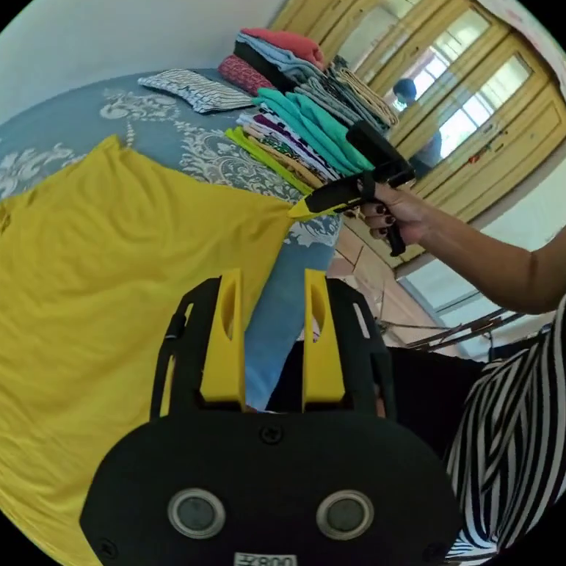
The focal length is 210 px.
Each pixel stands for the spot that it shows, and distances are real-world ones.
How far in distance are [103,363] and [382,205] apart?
1.271ft

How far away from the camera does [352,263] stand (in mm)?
1481

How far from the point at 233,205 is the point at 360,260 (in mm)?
1432

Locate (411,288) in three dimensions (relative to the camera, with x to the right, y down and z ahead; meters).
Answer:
(1.157, 0.051, 1.650)

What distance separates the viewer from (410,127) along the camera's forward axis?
34.27 inches

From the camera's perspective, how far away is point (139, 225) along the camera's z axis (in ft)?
0.722

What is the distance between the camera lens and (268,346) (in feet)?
0.802

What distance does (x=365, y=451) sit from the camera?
0.043 m

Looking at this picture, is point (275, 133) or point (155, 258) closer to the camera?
point (155, 258)

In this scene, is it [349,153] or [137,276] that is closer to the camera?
[137,276]

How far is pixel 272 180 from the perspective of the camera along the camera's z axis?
403 millimetres

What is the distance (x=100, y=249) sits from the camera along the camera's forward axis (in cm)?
18.5

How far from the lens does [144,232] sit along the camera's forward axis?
0.721 feet

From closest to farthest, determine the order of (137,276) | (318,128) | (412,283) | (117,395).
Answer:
(117,395), (137,276), (318,128), (412,283)

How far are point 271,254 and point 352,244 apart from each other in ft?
4.775

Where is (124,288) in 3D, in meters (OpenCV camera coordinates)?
(-0.177, 0.008, 0.188)

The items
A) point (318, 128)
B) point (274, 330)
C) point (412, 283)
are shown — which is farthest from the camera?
point (412, 283)

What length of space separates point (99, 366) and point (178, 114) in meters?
0.579

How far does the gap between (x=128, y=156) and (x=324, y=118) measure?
0.371 m

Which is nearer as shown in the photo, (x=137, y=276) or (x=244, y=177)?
(x=137, y=276)

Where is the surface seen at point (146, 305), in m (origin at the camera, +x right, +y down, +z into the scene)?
(-0.150, 0.025, 0.195)

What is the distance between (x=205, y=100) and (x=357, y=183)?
511mm

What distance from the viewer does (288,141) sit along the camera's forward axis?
1.280 feet
